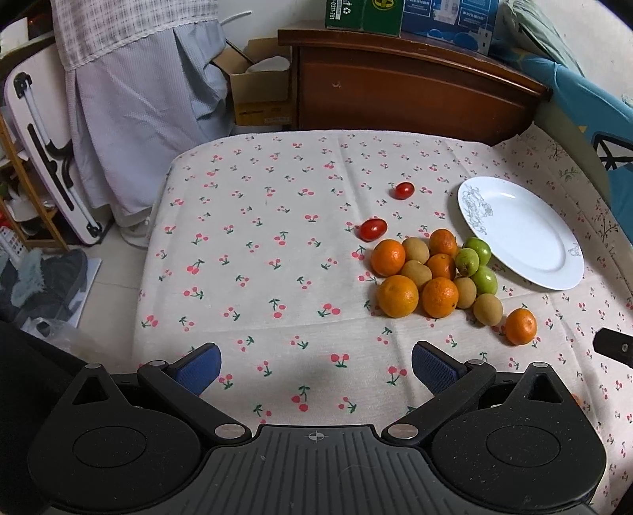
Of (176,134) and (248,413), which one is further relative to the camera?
(176,134)

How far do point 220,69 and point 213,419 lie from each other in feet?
2.195

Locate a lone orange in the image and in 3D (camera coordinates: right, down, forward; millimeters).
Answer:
(520, 326), at (177, 46, 210)

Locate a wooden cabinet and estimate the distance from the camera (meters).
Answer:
(395, 87), 0.409 meters

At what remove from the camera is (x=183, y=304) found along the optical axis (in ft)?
0.774

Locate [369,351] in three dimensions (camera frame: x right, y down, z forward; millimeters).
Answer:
(40, 60, 220)

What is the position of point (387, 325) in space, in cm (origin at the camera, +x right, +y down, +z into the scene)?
(5.7, 4.3, 23.2)

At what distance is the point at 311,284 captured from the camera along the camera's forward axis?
0.256 meters

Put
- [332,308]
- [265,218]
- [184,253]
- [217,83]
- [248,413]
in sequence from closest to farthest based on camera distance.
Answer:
[248,413] → [332,308] → [184,253] → [265,218] → [217,83]

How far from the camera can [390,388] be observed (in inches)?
7.91

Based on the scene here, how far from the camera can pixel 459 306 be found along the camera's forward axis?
239 mm

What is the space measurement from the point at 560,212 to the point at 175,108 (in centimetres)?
72.5

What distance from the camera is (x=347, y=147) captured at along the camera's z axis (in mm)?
402

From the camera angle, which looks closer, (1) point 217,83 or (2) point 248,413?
(2) point 248,413

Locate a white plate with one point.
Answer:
(526,238)

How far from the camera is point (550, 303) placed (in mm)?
250

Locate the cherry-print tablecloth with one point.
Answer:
(256, 253)

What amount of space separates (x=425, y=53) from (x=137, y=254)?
0.815 m

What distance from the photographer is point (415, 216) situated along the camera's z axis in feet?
1.056

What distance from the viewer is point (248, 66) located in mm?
656

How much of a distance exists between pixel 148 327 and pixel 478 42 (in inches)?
31.29
